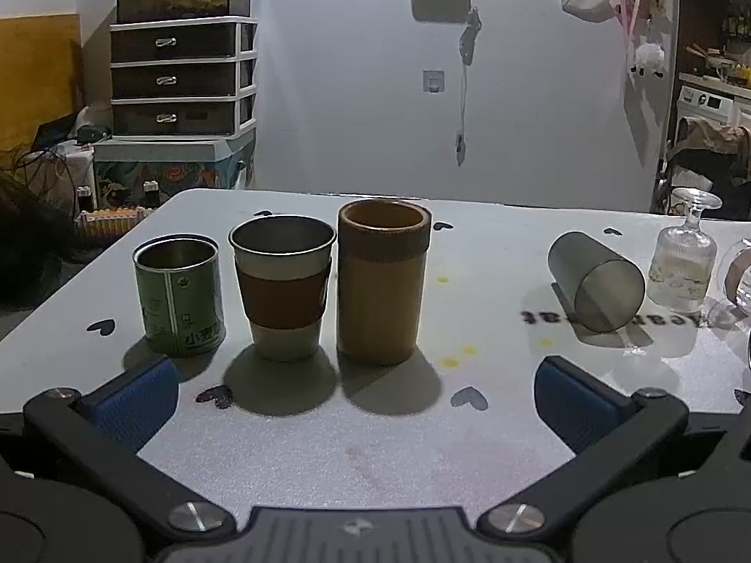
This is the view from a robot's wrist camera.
Q: Knock the dark translucent cup at x=597, y=290 into the sleeved metal cup at x=283, y=289: which way does the sleeved metal cup at x=283, y=289 go on camera, right or left?
A: left
Q: If you tore the picture into two strips with a vertical tear separating the sleeved metal cup at x=283, y=289 from the dark translucent cup at x=597, y=290, which strip would the dark translucent cup at x=597, y=290 be on, the right or left strip?
A: right
